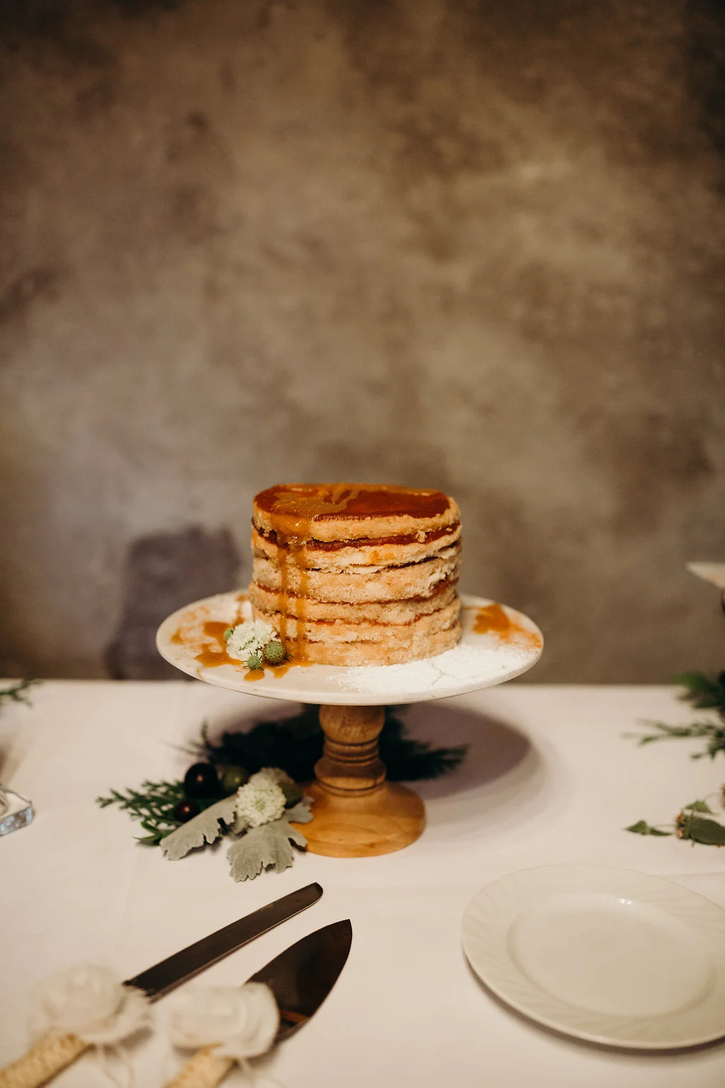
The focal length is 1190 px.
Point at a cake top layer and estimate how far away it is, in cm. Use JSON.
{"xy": [350, 509], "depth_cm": 89.1}
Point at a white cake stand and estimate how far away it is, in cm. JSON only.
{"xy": [355, 707], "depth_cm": 91.5}
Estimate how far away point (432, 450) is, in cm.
133.2
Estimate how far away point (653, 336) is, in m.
1.32
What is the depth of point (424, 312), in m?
1.29
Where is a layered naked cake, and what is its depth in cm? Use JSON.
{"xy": [357, 572], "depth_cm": 86.7}
